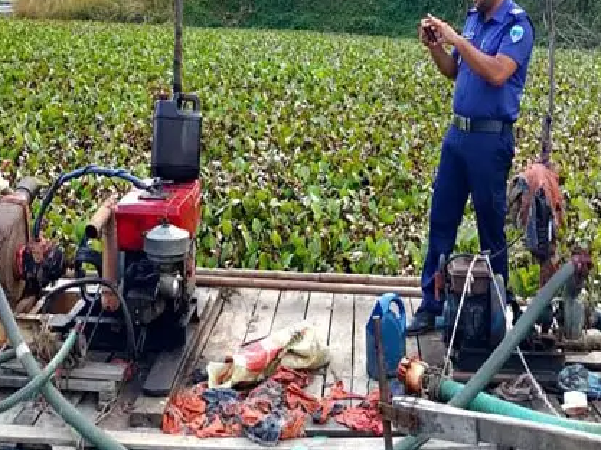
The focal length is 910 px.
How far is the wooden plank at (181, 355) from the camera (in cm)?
309.9
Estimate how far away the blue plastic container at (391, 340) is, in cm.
320.1
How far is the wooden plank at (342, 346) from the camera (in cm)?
359.3
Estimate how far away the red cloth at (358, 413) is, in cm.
291.4
